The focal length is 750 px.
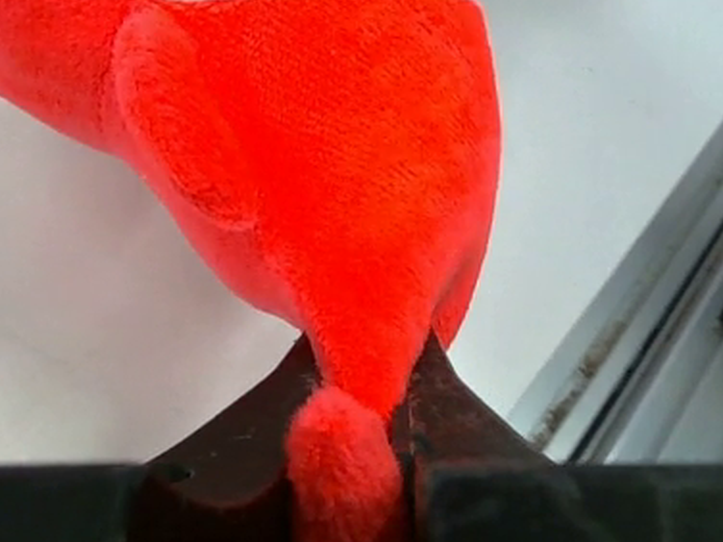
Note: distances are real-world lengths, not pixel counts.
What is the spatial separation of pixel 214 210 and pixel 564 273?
235mm

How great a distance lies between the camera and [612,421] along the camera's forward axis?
11.98 inches

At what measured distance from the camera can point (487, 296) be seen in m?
0.300

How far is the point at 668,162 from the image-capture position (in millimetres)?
352

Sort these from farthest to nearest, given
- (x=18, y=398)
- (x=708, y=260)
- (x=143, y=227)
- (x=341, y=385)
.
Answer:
1. (x=708, y=260)
2. (x=143, y=227)
3. (x=18, y=398)
4. (x=341, y=385)

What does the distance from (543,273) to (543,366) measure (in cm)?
3.9

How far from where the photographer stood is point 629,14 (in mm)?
374

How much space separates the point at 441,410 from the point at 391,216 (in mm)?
31

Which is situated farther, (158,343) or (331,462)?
(158,343)

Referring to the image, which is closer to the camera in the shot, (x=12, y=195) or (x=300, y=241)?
(x=300, y=241)

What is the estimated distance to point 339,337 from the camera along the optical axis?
0.103 meters

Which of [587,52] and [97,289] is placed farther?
[587,52]

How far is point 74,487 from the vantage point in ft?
0.116

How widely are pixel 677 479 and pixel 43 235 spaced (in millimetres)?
257

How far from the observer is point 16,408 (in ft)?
0.789

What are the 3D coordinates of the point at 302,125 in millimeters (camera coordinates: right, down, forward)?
(-9, -22, 113)

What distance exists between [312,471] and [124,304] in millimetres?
198

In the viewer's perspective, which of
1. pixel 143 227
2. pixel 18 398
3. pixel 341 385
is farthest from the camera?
pixel 143 227

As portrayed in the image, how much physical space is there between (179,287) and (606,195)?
19.1 centimetres

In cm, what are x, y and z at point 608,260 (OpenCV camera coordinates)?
(10.8, -0.5, 32.3)

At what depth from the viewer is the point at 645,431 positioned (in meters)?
0.303

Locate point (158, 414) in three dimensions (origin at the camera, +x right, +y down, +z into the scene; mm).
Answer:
(-66, 47, 252)

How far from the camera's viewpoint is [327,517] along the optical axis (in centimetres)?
7.2
